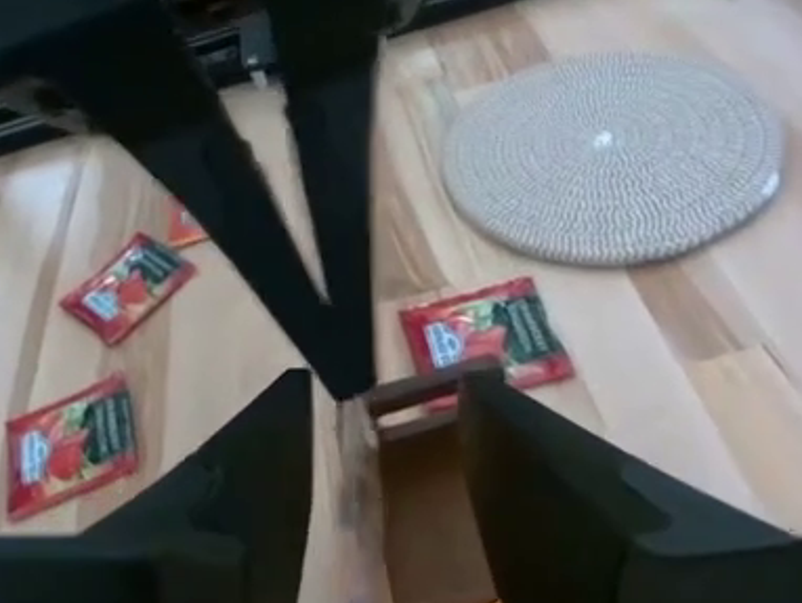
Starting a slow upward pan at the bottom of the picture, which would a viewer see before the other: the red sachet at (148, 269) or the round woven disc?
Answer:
the red sachet
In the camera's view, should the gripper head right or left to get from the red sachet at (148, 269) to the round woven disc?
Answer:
right
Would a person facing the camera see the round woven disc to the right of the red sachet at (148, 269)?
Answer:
no
